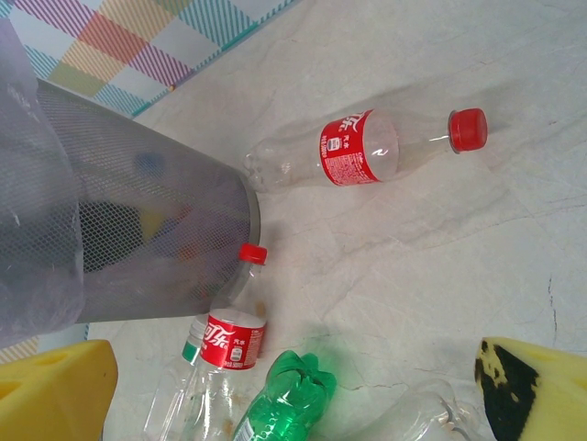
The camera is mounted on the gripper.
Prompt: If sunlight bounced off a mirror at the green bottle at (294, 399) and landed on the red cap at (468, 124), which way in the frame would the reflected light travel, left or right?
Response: right

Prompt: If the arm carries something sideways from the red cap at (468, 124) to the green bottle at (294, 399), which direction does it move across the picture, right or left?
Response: left

